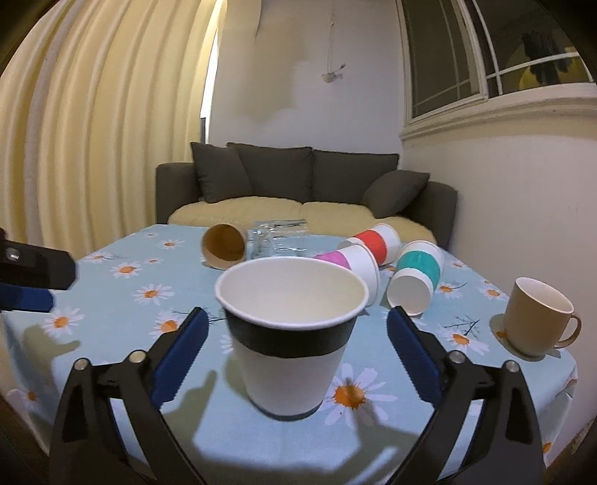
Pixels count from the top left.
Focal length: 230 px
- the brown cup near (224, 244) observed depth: 13.7 inches
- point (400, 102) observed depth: 49.2 inches
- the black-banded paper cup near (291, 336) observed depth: 3.2 inches
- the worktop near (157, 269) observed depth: 12.0 inches
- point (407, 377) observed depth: 5.9 inches
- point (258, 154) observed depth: 49.6 inches
